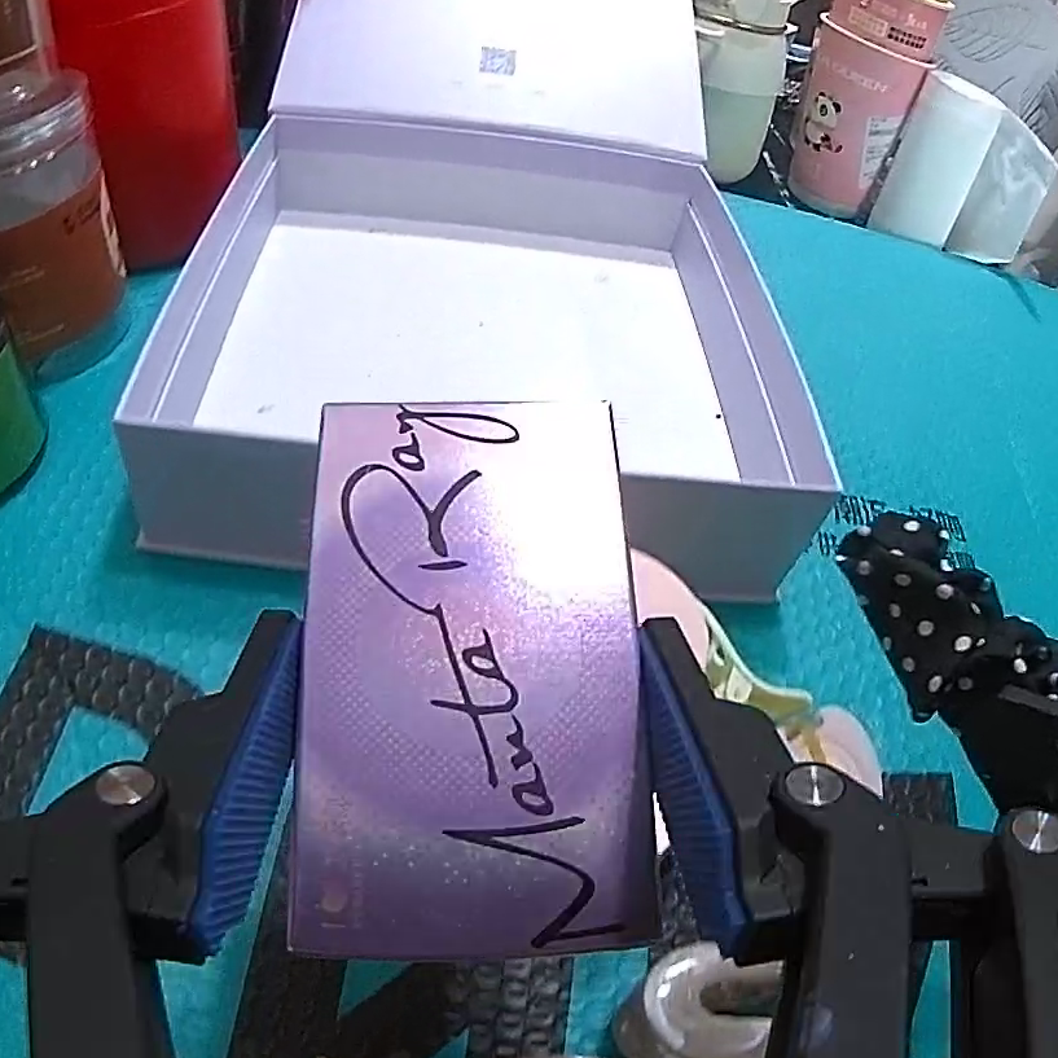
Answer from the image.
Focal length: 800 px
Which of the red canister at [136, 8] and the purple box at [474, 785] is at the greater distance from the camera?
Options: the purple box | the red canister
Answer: the red canister
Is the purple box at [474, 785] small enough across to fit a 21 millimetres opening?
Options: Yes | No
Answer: No
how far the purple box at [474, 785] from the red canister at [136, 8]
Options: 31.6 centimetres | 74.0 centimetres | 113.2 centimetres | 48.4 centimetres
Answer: 31.6 centimetres
